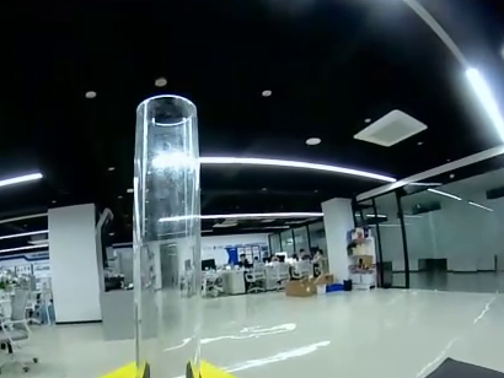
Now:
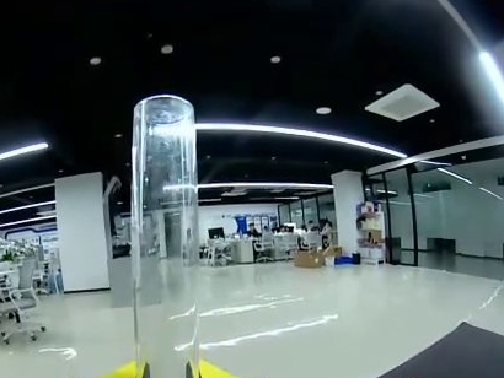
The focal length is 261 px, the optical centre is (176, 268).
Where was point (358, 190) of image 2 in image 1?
[348, 217]
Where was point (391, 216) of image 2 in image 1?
[381, 240]
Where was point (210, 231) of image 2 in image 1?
[202, 262]
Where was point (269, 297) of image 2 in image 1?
[261, 328]
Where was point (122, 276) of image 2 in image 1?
[114, 309]
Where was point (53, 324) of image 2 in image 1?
[45, 355]
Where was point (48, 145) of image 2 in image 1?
[43, 175]
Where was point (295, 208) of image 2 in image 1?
[286, 237]
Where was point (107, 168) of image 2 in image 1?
[100, 200]
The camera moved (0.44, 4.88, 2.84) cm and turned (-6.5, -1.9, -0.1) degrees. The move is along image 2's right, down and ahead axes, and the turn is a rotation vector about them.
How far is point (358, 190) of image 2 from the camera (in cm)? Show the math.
Same point in image 1: (348, 217)
Lens distortion: too large to triangulate
Depth by eye ≈ 477.3 cm
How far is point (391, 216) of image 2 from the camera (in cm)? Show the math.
Same point in image 1: (381, 240)
Lens distortion: too large to triangulate
Depth by eye ≈ 423.2 cm
